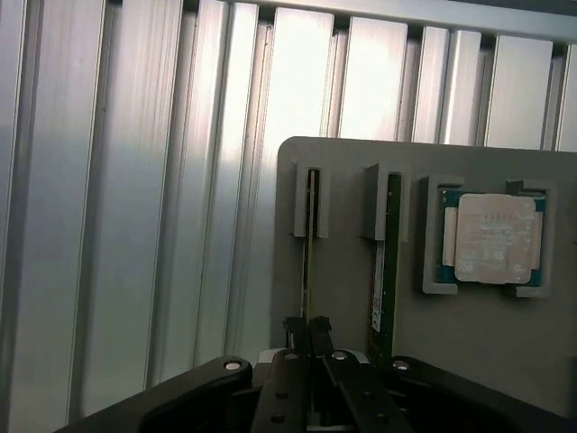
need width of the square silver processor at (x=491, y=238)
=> approx. 1.5 in
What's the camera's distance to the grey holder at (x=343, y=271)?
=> approx. 7.1 in
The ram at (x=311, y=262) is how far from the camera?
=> approx. 6.9 in
